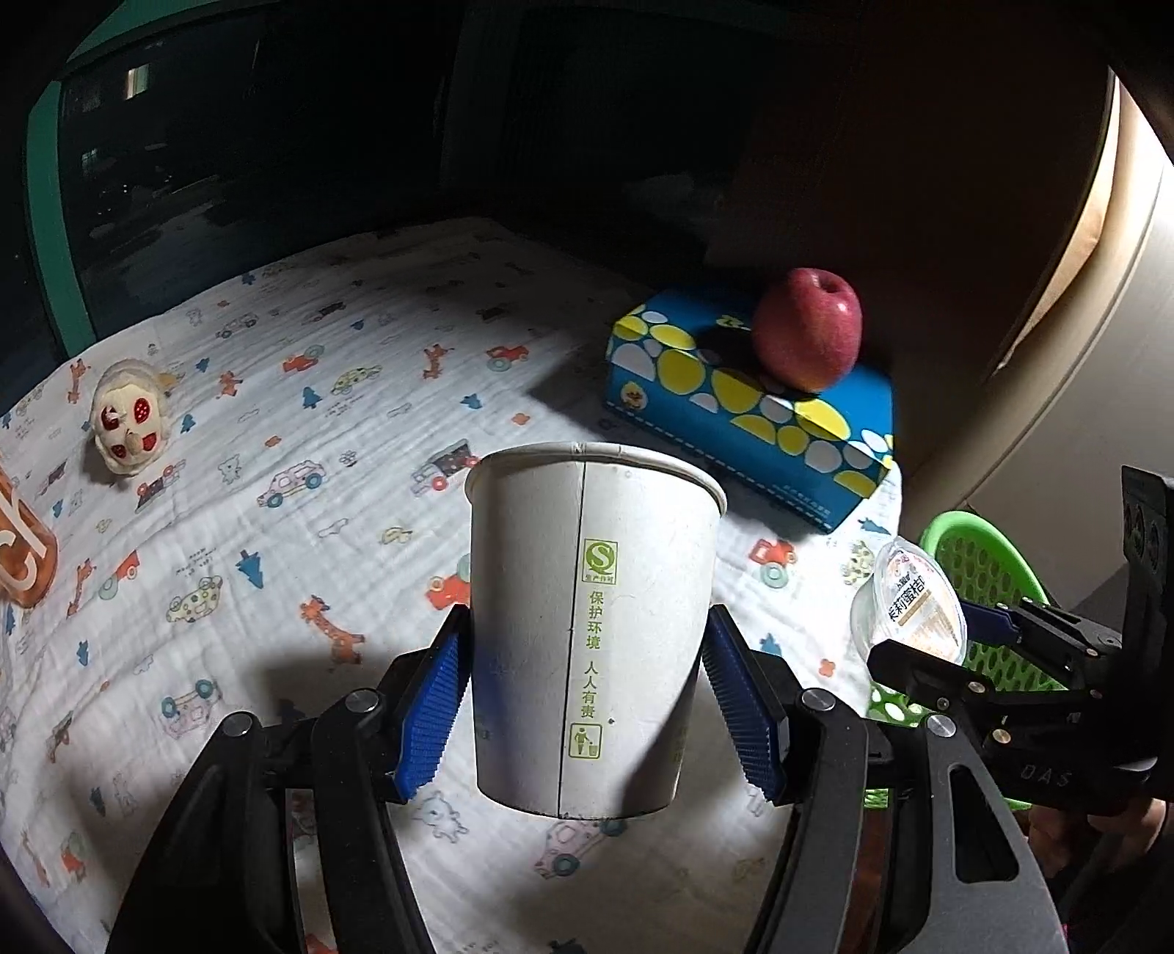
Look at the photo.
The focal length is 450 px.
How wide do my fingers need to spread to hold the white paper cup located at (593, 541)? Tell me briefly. Maybe 0.055 m.
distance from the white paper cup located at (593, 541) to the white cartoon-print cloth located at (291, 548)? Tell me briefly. Looks like 0.240 m.
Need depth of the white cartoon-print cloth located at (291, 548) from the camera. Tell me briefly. Roughly 0.242 m from the viewpoint.
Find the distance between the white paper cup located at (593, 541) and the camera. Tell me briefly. Roughly 0.096 m.
